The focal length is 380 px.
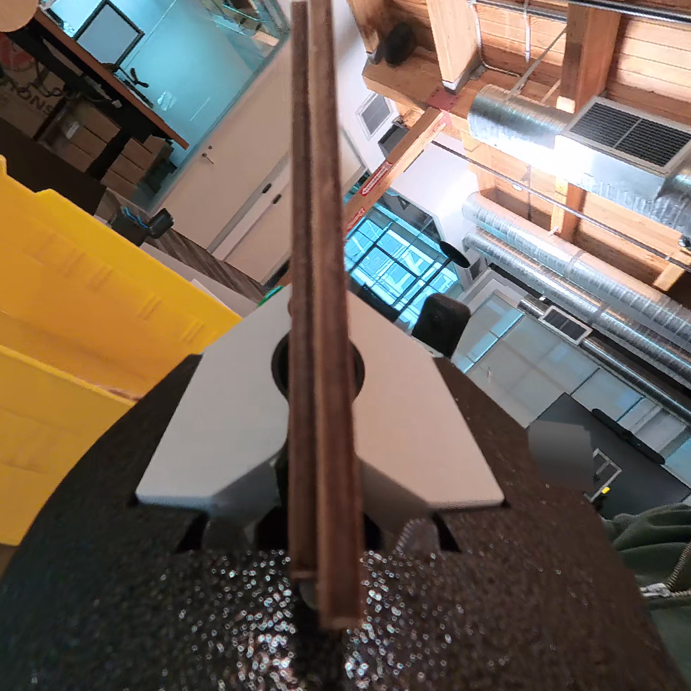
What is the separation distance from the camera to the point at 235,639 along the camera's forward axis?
4.6cm

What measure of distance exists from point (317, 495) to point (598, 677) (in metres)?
0.037

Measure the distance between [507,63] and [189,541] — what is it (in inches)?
184.33

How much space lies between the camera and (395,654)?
0.154ft

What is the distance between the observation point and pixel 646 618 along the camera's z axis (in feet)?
0.185

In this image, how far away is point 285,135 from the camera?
437.9cm

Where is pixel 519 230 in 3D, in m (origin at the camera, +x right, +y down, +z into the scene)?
(2.239, -1.538, 5.034)

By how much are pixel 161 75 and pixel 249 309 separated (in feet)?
11.860

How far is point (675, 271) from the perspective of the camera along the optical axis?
396.3 centimetres

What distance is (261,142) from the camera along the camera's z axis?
13.926 ft

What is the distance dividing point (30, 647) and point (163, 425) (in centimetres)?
3.6

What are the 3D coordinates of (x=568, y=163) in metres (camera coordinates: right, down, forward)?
(1.588, -1.327, 2.769)

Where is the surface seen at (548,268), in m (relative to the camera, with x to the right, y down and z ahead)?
(2.632, -1.050, 5.128)

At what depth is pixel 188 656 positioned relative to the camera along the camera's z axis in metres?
0.045

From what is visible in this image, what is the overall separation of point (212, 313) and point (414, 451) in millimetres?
323

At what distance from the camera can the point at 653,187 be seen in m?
2.403

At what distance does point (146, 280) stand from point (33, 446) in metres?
0.203

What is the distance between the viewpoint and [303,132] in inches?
2.43
